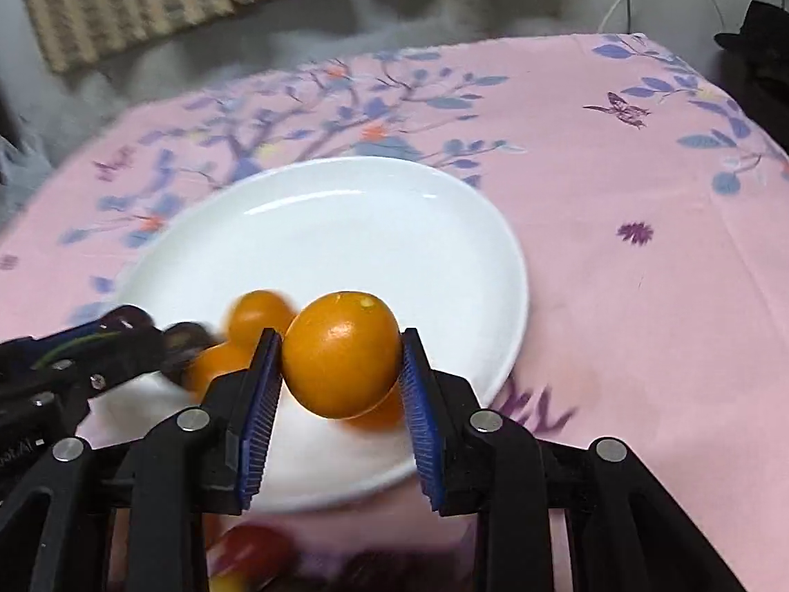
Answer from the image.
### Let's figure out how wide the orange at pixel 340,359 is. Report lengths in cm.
Approximately 3.1 centimeters.

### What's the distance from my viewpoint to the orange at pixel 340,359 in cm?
Approximately 10.4 centimeters.

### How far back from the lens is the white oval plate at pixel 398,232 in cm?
Approximately 28.3 centimeters.

